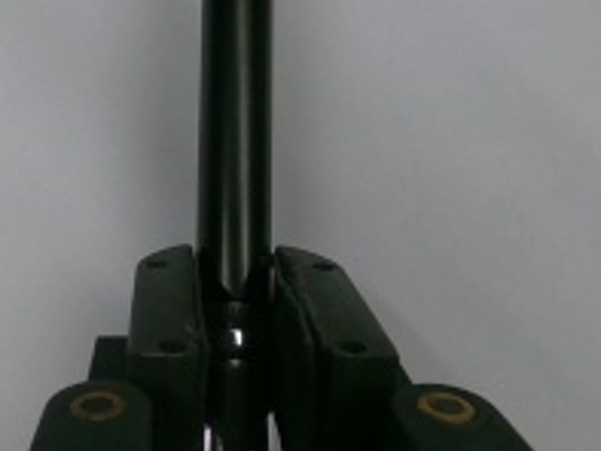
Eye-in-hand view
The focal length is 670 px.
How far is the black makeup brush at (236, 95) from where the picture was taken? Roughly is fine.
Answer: The black makeup brush at (236, 95) sits about 0.09 metres away.
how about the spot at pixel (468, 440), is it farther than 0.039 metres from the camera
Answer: Yes
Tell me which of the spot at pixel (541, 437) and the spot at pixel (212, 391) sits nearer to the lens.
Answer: The spot at pixel (212, 391) is closer to the camera.
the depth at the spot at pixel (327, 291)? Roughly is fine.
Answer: It's roughly 0.09 metres from the lens.
